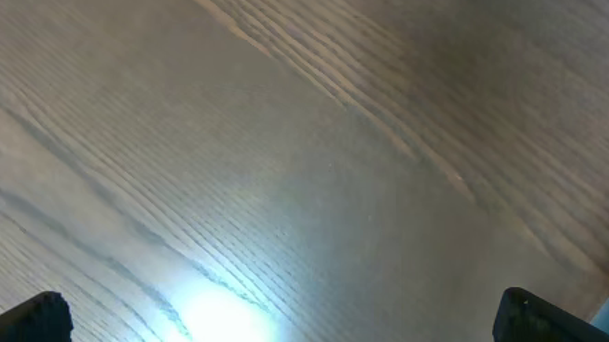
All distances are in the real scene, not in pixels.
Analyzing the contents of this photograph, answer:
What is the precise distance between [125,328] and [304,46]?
0.988ft

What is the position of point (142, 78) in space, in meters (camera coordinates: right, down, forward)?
(-0.152, -0.086, 0.403)

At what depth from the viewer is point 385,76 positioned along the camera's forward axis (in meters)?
0.40

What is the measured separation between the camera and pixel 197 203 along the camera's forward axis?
39.7cm

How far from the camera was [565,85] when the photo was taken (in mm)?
397

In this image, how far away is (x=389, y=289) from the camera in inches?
15.41

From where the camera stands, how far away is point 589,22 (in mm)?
399

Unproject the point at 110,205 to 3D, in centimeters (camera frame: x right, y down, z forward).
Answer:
(-17.8, 3.2, 39.8)

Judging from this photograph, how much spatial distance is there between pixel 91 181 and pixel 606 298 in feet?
1.50

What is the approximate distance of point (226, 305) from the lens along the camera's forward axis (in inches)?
15.45

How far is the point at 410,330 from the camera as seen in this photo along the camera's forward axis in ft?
1.28

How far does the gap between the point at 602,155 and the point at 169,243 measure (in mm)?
382

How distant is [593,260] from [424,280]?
14.1 centimetres

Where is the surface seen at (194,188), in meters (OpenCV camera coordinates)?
(-0.100, 0.016, 0.398)

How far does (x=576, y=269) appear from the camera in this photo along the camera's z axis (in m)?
0.39

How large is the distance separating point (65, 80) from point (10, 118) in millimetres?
65

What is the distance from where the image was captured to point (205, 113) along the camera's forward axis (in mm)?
401

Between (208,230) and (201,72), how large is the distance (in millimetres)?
144
